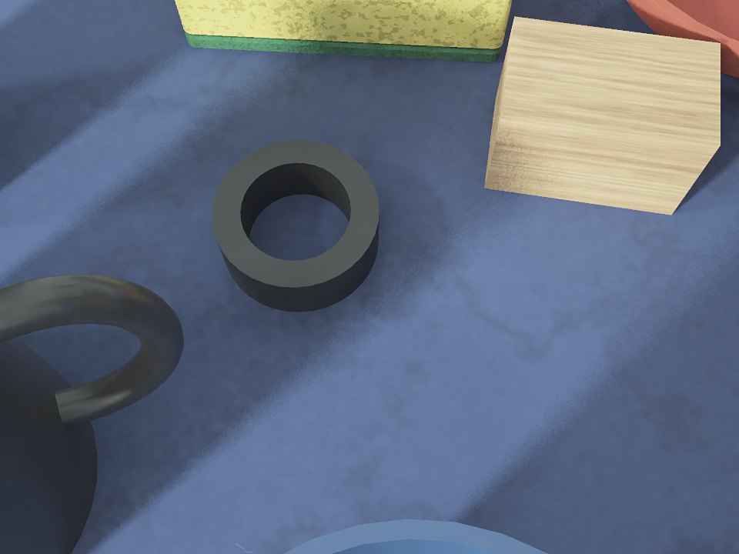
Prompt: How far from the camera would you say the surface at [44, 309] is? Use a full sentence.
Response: Looking through the camera, the surface at [44, 309] is about 15.7 cm away.

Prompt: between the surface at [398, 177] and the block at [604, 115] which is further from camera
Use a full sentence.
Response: Measured from the camera, the farther of the surface at [398, 177] and the block at [604, 115] is the surface at [398, 177].

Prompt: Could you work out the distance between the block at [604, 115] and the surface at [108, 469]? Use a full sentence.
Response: From the block at [604, 115] to the surface at [108, 469] it is 16.8 cm.

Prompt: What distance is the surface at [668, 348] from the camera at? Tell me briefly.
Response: The surface at [668, 348] sits 24.5 cm from the camera.

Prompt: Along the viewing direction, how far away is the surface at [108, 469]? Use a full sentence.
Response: The image puts the surface at [108, 469] at a depth of 23.1 cm.

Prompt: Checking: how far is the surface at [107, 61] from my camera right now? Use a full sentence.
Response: The image puts the surface at [107, 61] at a depth of 28.7 cm.

